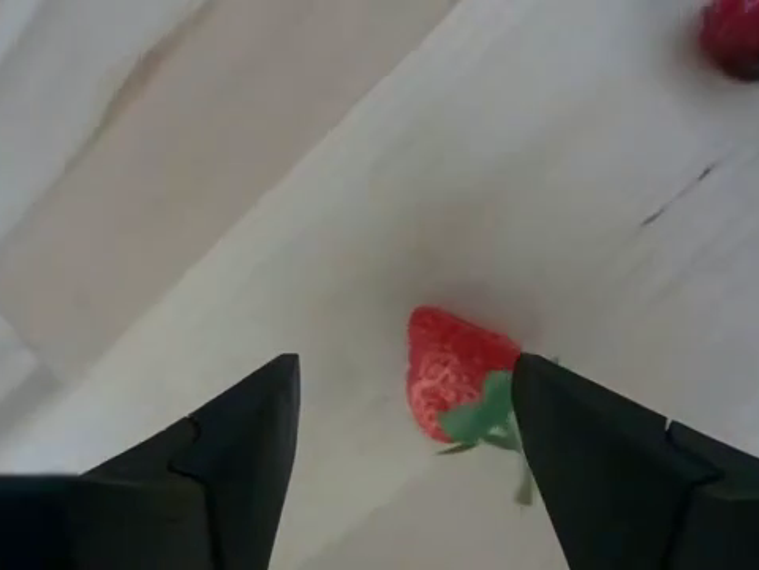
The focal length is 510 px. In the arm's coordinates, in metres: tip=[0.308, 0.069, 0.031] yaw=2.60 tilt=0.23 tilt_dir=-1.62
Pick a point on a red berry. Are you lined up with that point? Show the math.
Red berry: at (753, 32)
Where the gripper would land: (399, 330)
Offset right in the picture ≈ 0.084 m
Offset up in the picture ≈ 0.077 m
Picture right, in the arm's axes = (cos(yaw), sin(yaw)) = (cos(2.60), sin(2.60)) = (-0.857, 0.516)
Picture up, in the arm's axes = (-sin(yaw), cos(yaw)) = (-0.516, -0.857)
Move = offset right × picture right + offset up × picture up = 0.084 × (-0.857, 0.516) + 0.077 × (-0.516, -0.857) = (-0.112, -0.023) m
Target = tip + move = (0.308, 0.069) + (-0.112, -0.023) = (0.196, 0.046) m
Length of the move = √((-0.112)² + (-0.023)²) = 0.114 m
Lined up (within 0.02 m)? 0.114 ≥ 0.02, so no
